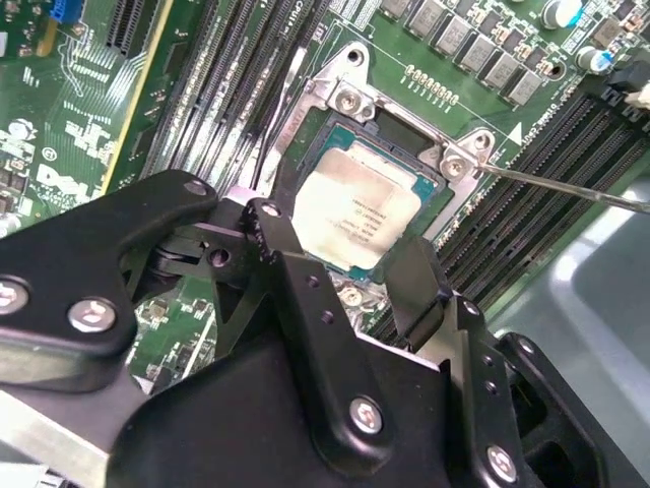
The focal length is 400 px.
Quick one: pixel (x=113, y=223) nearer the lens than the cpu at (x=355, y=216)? yep
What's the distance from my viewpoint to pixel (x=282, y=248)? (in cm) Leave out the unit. 9.8
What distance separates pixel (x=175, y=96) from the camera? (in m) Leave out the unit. 0.140
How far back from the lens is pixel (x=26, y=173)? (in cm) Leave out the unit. 15.7
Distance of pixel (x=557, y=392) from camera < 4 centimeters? nope
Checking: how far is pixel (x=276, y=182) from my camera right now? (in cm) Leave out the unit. 15.3
